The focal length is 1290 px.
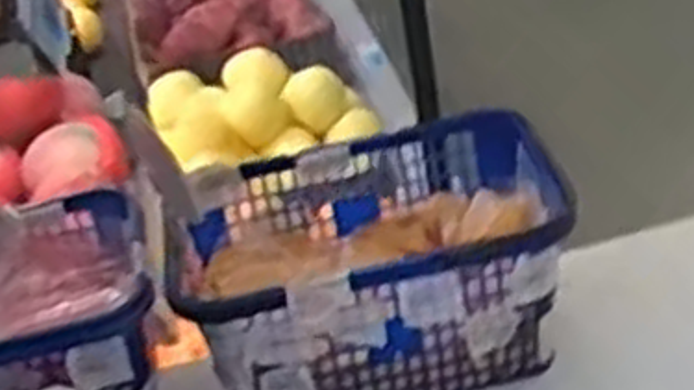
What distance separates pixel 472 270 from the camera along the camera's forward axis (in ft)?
2.717

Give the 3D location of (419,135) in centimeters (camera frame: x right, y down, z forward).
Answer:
(5.5, -4.5, 98.0)

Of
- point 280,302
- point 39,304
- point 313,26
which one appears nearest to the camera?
point 280,302

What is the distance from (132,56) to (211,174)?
61.3 centimetres

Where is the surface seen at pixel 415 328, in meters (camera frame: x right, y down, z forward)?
(0.045, 0.087, 0.842)

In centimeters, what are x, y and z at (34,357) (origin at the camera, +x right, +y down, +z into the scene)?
(-19.0, 9.9, 81.0)

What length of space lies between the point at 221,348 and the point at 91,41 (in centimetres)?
68.6

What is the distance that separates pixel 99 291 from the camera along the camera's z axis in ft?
2.936

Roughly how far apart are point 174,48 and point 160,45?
3.0 cm

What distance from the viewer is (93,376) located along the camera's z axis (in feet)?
2.705

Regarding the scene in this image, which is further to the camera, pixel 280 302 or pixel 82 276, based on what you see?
pixel 82 276

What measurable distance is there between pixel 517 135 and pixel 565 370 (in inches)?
7.03

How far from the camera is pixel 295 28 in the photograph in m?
2.028

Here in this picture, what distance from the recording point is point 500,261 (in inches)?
32.65

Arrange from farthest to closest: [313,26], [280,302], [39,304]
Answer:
[313,26] > [39,304] > [280,302]

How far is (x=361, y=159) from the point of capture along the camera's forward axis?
3.194ft

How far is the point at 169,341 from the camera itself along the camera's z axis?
1.054 m

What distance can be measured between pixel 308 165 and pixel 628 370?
279 millimetres

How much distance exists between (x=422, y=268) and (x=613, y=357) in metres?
0.162

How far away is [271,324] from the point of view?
824 mm

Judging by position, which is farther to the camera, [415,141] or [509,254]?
[415,141]

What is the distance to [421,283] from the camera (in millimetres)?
823

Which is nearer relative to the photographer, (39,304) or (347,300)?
(347,300)
